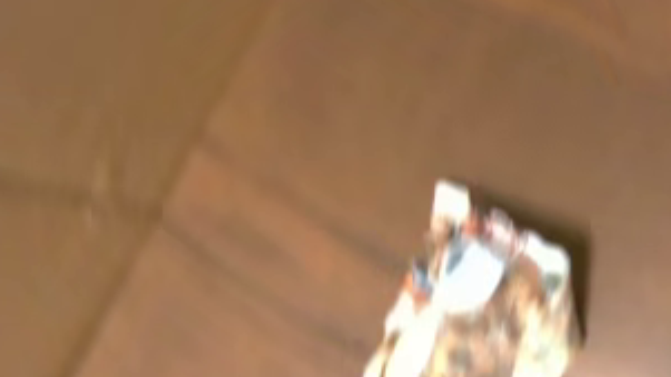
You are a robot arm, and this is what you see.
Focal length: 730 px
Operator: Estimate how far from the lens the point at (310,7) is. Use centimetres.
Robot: 55.1 centimeters.
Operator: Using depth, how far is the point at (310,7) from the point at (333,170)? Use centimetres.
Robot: 12.7 centimeters.
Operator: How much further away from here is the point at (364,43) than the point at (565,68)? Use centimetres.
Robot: 7.6 centimeters.
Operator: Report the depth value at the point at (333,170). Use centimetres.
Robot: 51.9 centimeters.
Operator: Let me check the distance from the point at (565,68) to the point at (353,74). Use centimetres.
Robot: 15.3 centimeters.
